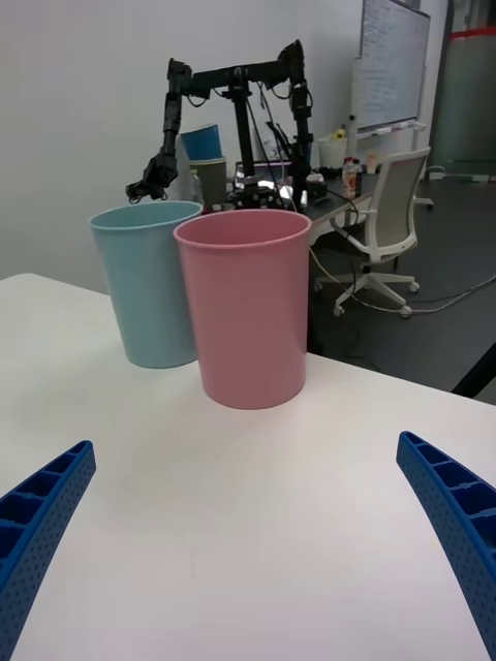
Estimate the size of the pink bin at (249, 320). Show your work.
Physical size ~ 26.7 cm
Edges: (242, 210), (242, 409)
Apparent size = 409 - 210 = 199 px
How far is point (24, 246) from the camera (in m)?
1.582
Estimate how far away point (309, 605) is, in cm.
31.7
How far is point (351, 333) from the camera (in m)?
2.358
